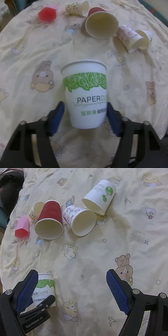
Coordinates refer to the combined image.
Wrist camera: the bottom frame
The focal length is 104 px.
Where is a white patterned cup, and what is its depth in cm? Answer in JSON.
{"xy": [80, 220], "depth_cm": 23.7}
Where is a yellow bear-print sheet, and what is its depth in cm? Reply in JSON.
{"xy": [152, 235], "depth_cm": 16.7}
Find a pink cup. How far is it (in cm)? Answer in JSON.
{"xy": [22, 229], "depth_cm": 38.9}
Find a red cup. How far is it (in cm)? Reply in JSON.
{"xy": [50, 222], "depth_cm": 27.7}
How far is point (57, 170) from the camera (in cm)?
53.9
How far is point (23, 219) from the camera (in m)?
0.434
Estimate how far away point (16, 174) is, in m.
0.851
